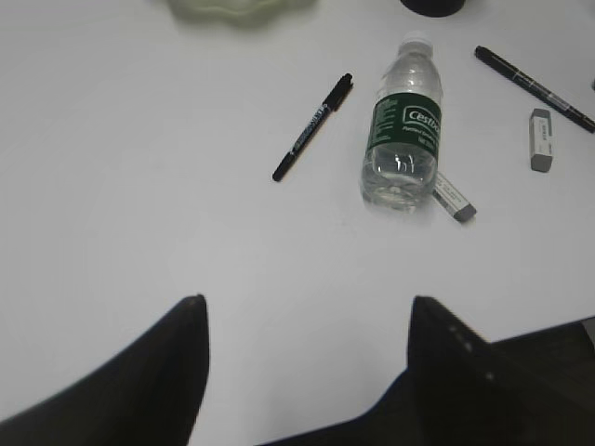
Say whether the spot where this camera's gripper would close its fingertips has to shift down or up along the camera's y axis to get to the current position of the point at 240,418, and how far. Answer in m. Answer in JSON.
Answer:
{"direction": "down", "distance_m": 0.107}

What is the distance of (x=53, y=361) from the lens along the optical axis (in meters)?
0.324

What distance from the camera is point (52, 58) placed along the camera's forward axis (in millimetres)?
470

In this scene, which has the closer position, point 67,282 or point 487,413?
point 487,413

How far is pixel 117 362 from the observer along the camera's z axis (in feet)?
0.279

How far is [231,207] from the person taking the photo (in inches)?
15.32

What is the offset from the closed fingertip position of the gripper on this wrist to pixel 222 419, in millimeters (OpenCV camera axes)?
(-53, 108, 189)

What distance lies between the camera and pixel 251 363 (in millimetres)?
327

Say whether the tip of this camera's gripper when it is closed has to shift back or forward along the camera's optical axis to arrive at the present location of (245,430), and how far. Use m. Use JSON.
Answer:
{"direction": "forward", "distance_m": 0.186}

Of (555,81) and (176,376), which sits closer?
(176,376)

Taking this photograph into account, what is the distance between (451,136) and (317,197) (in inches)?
5.72

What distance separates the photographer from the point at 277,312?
34.5 cm

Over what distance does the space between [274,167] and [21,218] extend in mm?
213

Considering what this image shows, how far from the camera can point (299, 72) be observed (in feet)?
1.535

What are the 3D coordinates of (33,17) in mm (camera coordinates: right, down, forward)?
(-286, -205, 500)

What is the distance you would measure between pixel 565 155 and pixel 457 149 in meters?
0.098

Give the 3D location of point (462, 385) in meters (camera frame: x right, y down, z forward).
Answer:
(0.030, 0.033, 0.085)

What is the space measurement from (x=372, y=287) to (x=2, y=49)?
0.443 metres

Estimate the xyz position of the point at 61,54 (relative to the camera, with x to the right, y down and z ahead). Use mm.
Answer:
(-242, -156, 473)

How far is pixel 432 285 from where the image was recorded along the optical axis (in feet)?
1.179

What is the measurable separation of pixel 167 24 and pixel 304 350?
0.374m

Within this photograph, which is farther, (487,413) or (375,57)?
(375,57)

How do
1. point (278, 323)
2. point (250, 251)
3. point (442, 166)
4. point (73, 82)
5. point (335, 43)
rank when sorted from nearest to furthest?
point (278, 323) → point (250, 251) → point (442, 166) → point (73, 82) → point (335, 43)

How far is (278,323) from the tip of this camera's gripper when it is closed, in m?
0.228

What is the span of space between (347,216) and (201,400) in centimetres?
28.4

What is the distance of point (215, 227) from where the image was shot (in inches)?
14.96

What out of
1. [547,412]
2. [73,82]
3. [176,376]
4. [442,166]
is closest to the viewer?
[547,412]
